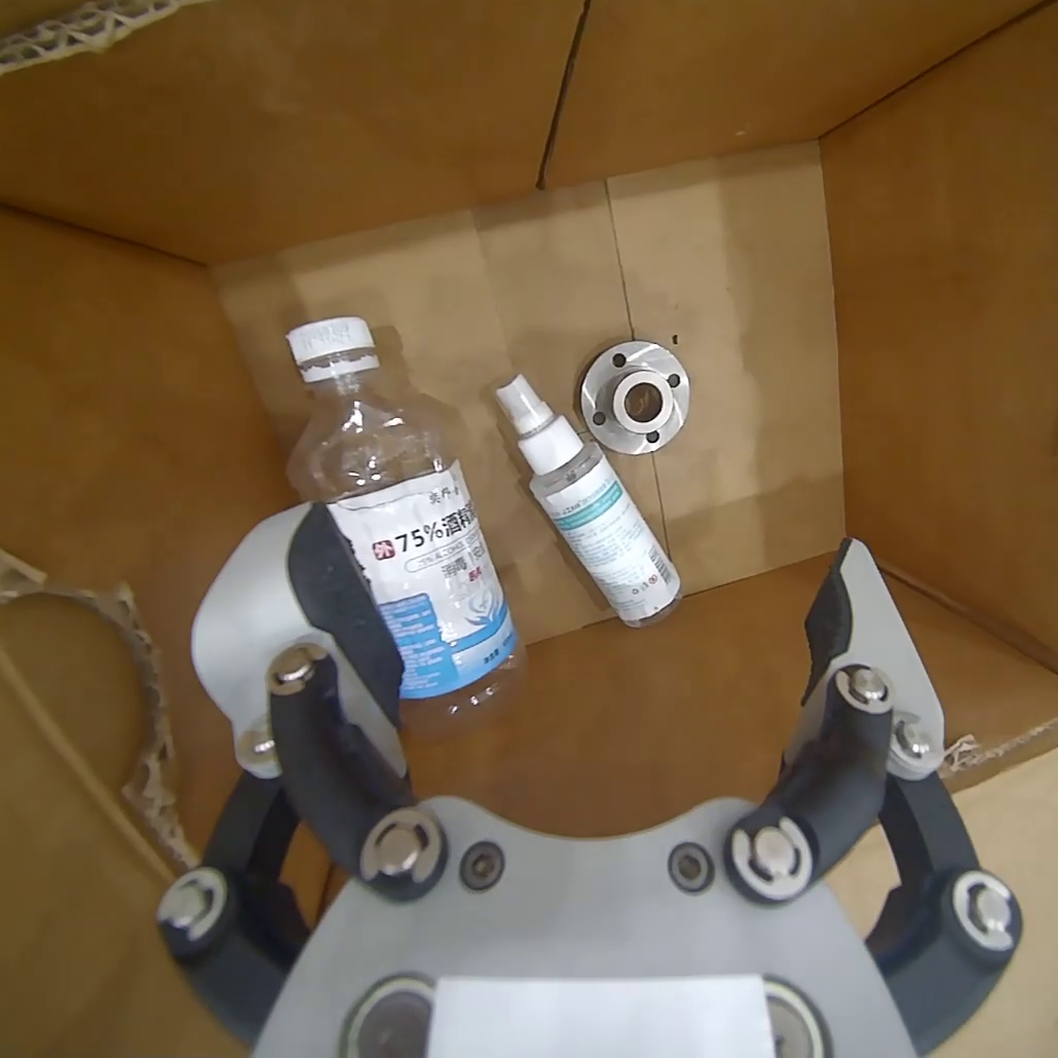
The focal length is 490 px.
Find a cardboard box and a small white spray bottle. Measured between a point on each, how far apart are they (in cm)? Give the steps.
Cardboard box: at (940, 242), depth ≈ 18.8 cm
Small white spray bottle: at (579, 491), depth ≈ 22.4 cm
Difference across the image ≈ 17.5 cm
Depth difference = 22.4 − 18.8 = 3.6 cm
Distance = √(difference across the image² + depth difference²) = √(17.5² + 3.6²) = 17.9 cm
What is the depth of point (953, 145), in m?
0.170
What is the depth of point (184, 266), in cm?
18.0
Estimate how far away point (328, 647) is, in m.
0.089
